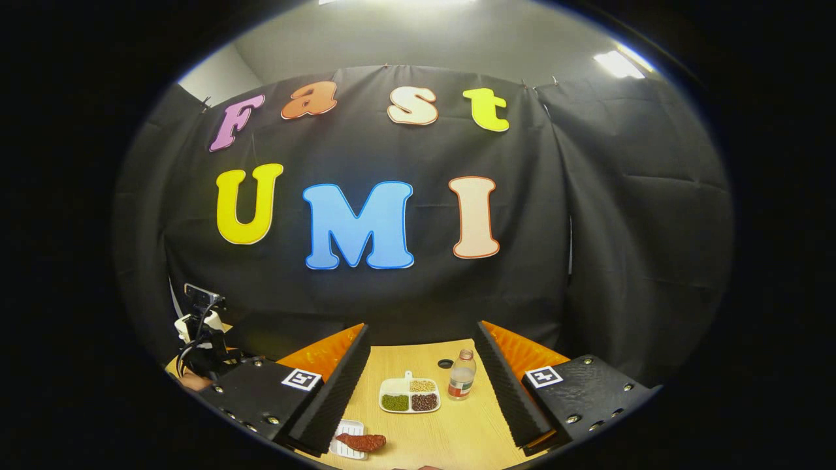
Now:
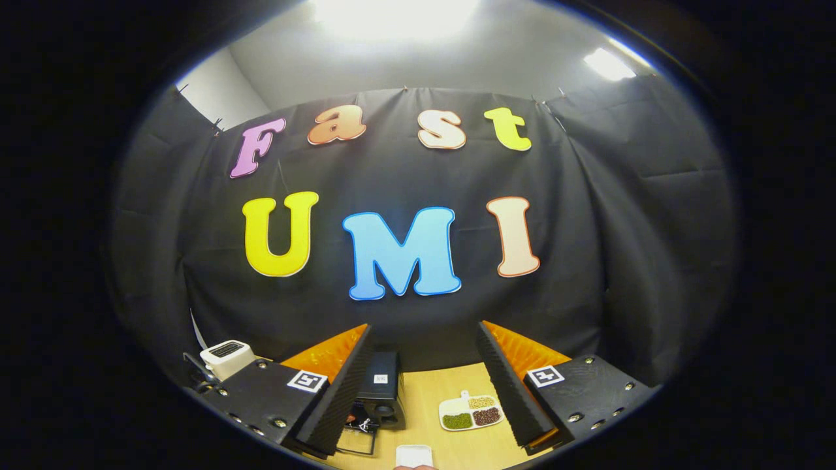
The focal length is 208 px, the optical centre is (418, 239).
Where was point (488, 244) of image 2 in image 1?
[446, 223]
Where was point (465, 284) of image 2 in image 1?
[418, 261]
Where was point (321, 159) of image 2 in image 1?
[290, 133]
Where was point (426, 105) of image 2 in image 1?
[403, 82]
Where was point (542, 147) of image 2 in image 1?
[521, 130]
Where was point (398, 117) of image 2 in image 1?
[372, 93]
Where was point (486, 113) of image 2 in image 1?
[465, 93]
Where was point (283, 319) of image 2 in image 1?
[247, 287]
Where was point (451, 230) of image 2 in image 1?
[408, 205]
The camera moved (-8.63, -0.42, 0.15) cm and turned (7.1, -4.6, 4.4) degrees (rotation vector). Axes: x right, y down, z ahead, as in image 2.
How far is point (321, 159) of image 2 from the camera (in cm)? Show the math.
Match in image 1: (290, 133)
Lens distortion: too large to triangulate
Depth ~ 58.8 cm
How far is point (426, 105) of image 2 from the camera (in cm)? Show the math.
Match in image 1: (403, 82)
Lens distortion: too large to triangulate
Depth ~ 65.9 cm
